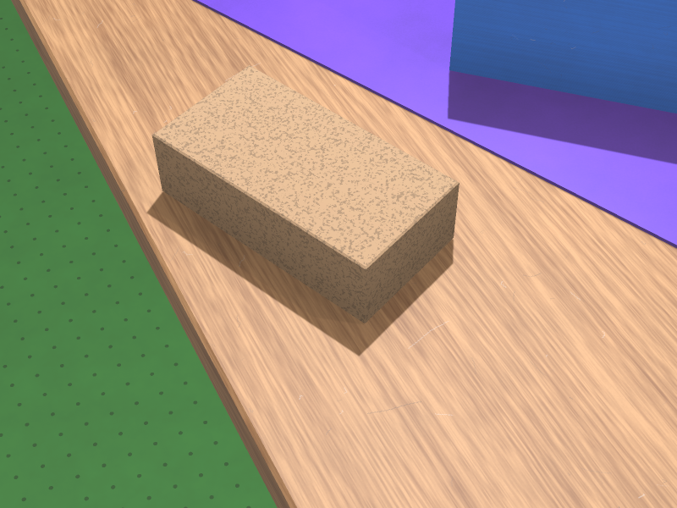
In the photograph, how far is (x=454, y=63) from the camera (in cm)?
57.4

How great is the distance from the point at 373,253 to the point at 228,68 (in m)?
0.184

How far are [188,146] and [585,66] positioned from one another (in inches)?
8.08

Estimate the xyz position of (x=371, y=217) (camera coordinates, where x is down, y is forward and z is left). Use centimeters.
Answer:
(-1.5, 46.0, -1.4)

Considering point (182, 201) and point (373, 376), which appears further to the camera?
point (182, 201)

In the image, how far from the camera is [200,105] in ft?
1.666

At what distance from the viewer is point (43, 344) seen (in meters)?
1.412

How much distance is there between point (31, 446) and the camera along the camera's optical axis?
1.312m

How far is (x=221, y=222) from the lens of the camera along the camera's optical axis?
502 mm

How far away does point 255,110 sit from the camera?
1.658ft

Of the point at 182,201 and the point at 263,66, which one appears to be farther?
the point at 263,66

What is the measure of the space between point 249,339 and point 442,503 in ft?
0.357

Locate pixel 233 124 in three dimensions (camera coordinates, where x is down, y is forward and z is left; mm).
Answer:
(-59, 499, 48)

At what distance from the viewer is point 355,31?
60.0cm

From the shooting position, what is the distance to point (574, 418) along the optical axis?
438mm

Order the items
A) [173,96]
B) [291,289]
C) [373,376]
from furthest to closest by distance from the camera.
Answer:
[173,96], [291,289], [373,376]
